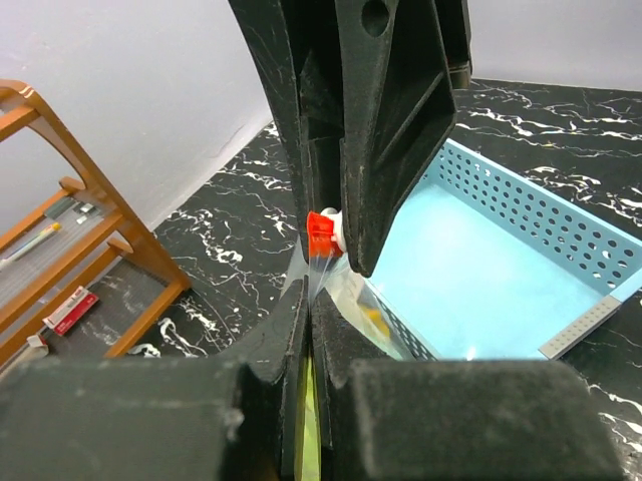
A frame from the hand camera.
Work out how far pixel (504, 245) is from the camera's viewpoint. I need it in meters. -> 0.465 m
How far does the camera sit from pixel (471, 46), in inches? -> 29.1 in
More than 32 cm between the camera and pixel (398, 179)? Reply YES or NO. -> NO
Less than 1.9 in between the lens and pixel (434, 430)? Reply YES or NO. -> YES
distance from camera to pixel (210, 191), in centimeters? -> 70.0 cm
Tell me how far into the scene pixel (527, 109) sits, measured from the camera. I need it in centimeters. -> 62.7 cm
